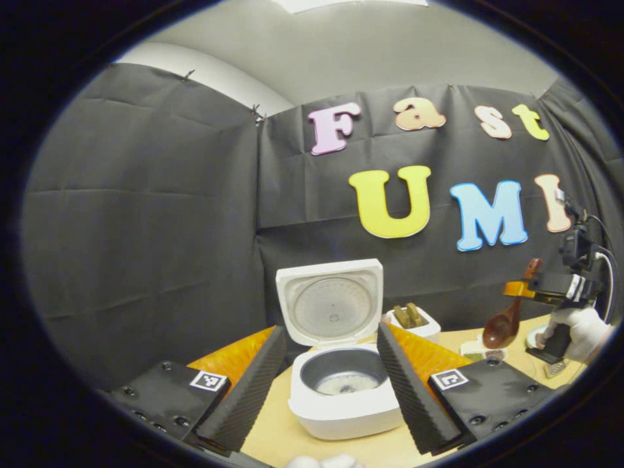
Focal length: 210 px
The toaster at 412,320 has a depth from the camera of 57.4 centimeters.
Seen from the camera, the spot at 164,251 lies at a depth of 63.6 centimeters.
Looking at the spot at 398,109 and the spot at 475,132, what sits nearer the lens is the spot at 475,132.
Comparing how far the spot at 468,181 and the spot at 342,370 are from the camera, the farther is the spot at 468,181.
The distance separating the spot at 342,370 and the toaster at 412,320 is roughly 29.5 centimeters.
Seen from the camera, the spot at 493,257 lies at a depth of 62.0 centimeters.
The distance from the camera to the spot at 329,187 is 93.9 centimeters.
